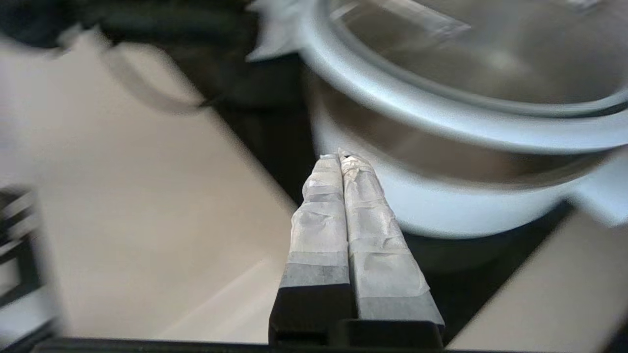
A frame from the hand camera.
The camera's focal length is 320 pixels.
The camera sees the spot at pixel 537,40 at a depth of 38.7 cm.
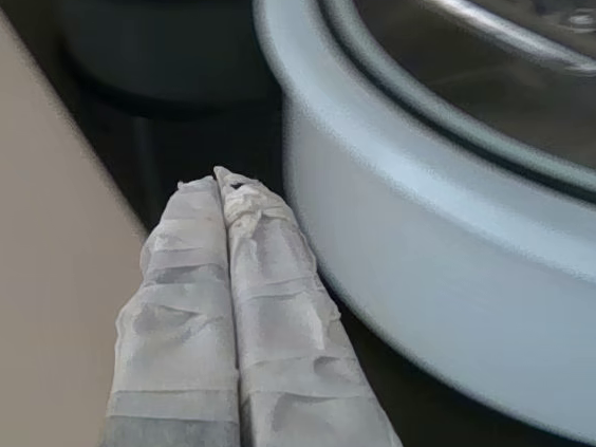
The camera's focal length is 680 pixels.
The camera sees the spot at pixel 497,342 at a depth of 27.2 cm.
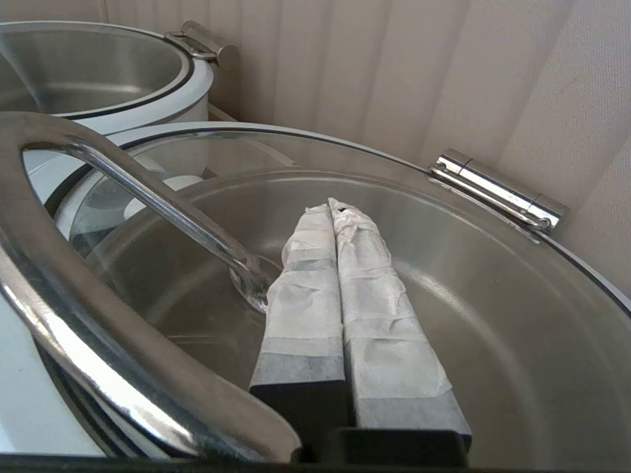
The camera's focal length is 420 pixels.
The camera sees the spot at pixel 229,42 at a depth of 52.5 cm.
